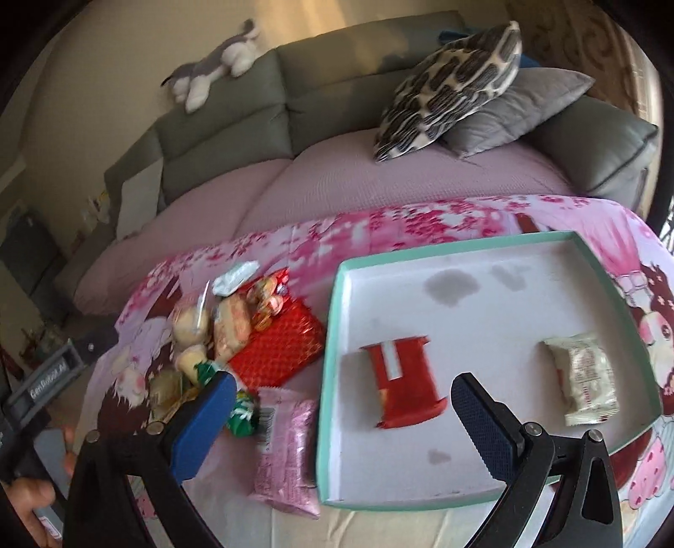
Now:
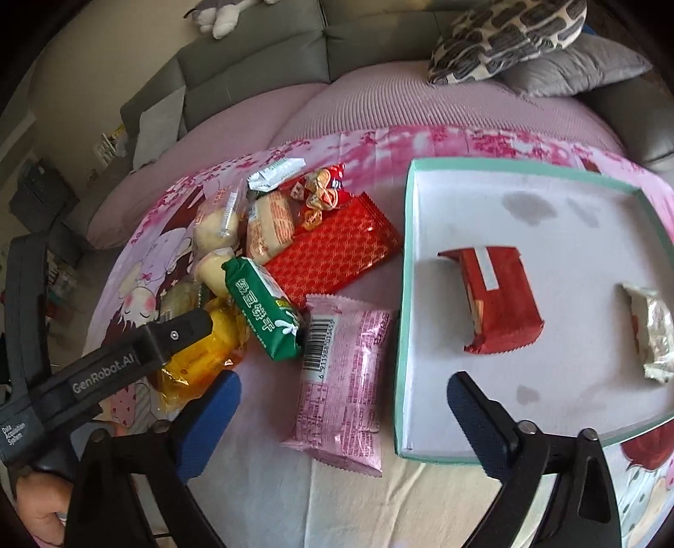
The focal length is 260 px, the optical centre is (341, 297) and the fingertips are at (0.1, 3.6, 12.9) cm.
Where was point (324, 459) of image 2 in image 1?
[277, 507]
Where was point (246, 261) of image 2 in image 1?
[211, 364]
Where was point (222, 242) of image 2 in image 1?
[195, 339]
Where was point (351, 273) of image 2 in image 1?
[293, 367]
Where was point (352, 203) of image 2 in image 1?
[291, 309]
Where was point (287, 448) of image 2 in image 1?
[253, 500]
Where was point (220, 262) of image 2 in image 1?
[194, 362]
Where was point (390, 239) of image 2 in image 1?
[322, 338]
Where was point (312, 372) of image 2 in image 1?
[262, 445]
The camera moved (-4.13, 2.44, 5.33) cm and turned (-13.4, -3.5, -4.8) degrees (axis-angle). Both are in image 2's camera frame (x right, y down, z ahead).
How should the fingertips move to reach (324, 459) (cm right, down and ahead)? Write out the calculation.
In image 1: (277, 507)
Lens distortion: too large to triangulate
Depth: about 12.7 cm
Right of the camera: about -1.0 cm
Down from the camera: about 9.2 cm
From the fingertips = (right, down, depth) - fingertips = (-1.0, 9.2, 12.7) - (0.1, 3.6, 12.9) = (-1.1, 5.6, -0.2) cm
Between the fingers? no
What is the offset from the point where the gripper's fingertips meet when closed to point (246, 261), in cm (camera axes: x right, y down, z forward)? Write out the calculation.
In image 1: (211, 364)
Lens distortion: too large to triangulate
Depth: about 16.0 cm
Right of the camera: about -6.2 cm
Down from the camera: about -2.3 cm
From the fingertips = (right, down, depth) - fingertips = (-6.2, -2.3, 16.0) - (0.1, 3.6, 12.9) = (-6.3, -5.9, 3.1) cm
Between the fingers? no
